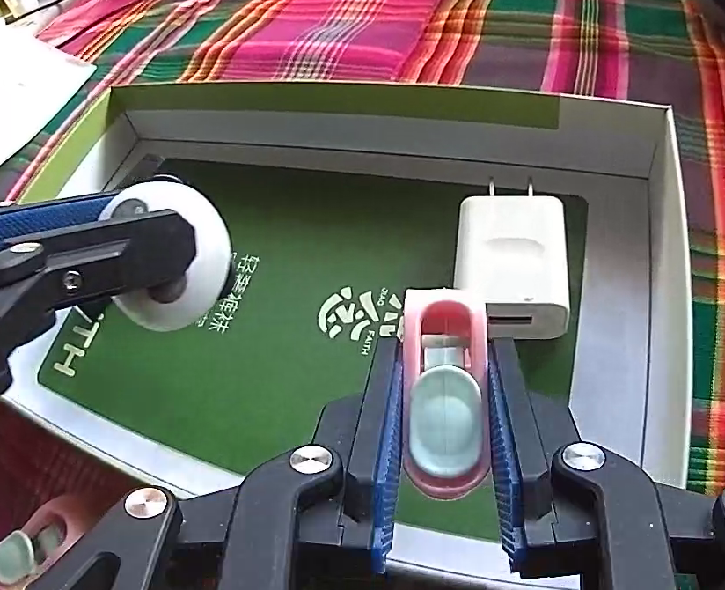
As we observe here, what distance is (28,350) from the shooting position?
194 mm

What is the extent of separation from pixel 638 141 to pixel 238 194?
154 millimetres

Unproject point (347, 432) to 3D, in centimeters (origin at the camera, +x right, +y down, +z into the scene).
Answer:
(-0.3, 2.4, 9.3)

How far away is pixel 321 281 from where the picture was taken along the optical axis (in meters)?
0.184

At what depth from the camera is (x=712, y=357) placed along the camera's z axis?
139 mm

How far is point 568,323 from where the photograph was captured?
15.5cm

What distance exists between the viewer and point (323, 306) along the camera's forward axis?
0.585 feet

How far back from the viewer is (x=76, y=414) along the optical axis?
0.174m

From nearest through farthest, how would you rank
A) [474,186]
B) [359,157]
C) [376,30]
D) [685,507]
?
[685,507]
[474,186]
[359,157]
[376,30]

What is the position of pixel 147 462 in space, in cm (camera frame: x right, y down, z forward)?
(-7.0, 5.5, 16.0)

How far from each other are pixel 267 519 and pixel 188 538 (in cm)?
1.3

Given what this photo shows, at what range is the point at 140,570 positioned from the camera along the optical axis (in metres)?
0.061

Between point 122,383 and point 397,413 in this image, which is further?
point 122,383

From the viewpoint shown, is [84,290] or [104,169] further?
[104,169]

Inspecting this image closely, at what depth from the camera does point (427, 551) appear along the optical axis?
131 mm

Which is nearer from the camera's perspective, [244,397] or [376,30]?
[244,397]

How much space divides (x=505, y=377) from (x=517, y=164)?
10.9 cm

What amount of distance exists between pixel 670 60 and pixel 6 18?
648 mm

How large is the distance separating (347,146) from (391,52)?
76 mm

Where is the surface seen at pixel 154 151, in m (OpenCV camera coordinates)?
(-0.103, -0.066, 0.243)

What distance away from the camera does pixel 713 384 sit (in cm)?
13.5

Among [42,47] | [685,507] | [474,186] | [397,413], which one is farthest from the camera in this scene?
[42,47]
